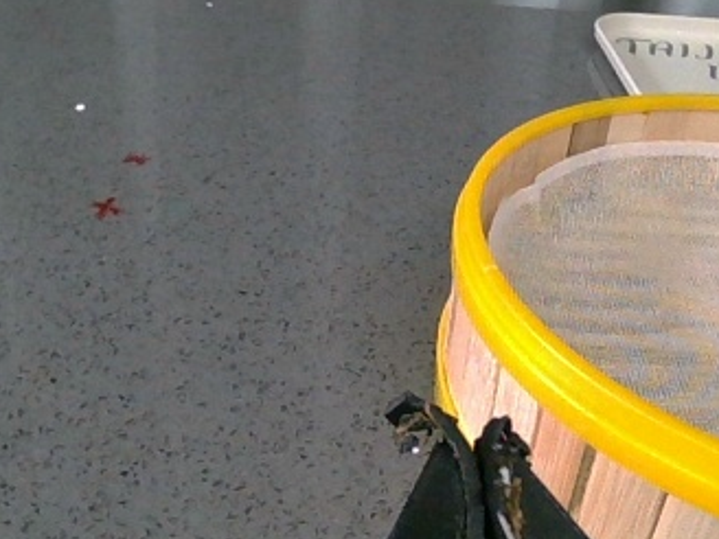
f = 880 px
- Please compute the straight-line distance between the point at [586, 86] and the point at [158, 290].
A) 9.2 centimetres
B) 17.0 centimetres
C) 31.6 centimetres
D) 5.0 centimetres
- C
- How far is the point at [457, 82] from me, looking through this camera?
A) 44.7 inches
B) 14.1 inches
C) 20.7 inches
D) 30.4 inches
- C
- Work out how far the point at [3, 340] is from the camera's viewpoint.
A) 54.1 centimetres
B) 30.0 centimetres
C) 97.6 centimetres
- B
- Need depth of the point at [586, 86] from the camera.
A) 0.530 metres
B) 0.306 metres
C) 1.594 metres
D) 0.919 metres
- A
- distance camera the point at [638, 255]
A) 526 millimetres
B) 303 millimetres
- B
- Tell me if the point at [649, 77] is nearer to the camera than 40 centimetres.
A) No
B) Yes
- A
